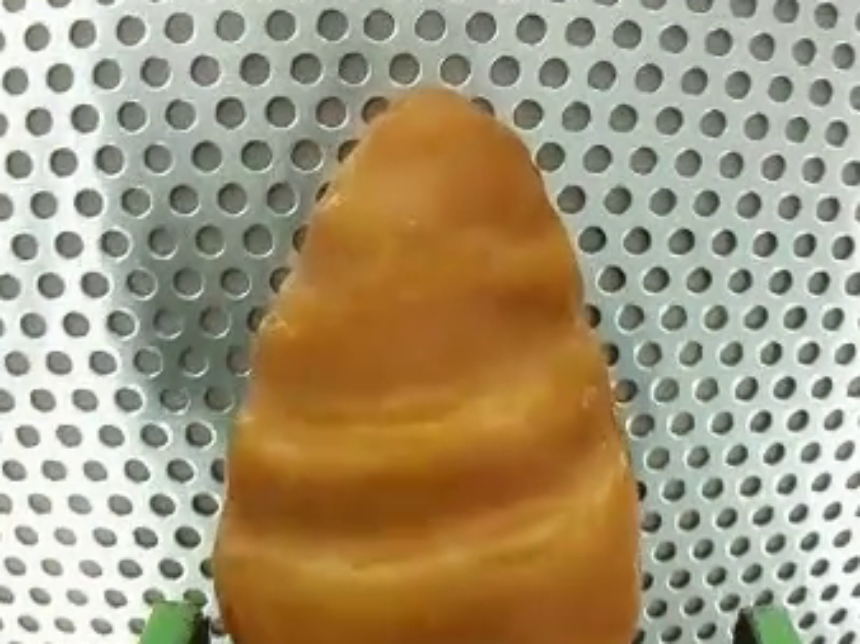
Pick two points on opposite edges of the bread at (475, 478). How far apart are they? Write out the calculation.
Physical size ≈ 6.2 cm
Endpoints: (230, 445), (635, 500)
Apparent size = √((635 − 230)² + (500 − 445)²) = 409 px
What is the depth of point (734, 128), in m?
0.152
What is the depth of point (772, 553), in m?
0.183
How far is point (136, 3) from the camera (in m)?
0.132
